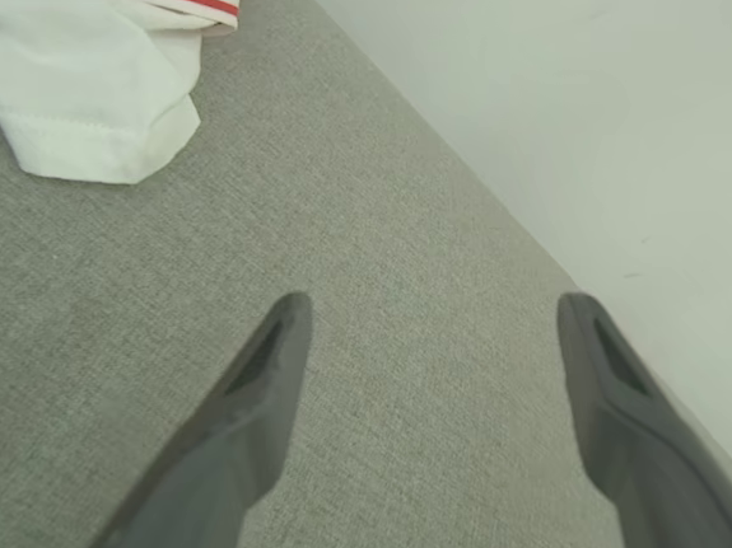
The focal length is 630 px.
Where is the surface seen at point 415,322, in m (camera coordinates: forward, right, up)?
(0.279, 0.022, -0.021)

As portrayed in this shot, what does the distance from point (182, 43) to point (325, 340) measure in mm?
123

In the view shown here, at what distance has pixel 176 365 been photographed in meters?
0.193

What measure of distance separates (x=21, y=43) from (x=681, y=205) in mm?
600

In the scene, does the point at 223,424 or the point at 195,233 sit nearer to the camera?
the point at 223,424

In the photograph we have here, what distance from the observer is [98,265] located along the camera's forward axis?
0.627 feet

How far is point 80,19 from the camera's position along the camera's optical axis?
19.1cm

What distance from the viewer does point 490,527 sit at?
0.249 metres

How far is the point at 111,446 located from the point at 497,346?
0.647ft

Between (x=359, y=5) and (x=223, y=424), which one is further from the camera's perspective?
(x=359, y=5)

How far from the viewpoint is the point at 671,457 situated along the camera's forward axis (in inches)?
2.78

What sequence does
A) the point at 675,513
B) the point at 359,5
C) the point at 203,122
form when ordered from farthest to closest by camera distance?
the point at 359,5 > the point at 203,122 > the point at 675,513

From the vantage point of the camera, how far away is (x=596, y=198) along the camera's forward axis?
62.6cm

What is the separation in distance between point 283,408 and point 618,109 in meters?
0.569

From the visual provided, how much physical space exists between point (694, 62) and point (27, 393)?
0.570 metres

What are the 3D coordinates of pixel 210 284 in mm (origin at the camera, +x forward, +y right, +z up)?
(213, -52, -3)

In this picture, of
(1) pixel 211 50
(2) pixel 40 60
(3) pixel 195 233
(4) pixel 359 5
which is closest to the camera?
(2) pixel 40 60

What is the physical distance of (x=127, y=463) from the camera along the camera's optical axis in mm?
173

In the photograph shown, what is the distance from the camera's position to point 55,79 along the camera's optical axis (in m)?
0.186

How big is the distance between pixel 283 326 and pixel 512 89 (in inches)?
21.21

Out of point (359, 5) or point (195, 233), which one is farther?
point (359, 5)

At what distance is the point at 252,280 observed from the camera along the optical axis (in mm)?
226

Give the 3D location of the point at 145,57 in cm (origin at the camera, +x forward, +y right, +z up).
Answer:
(19.8, -6.9, 6.8)
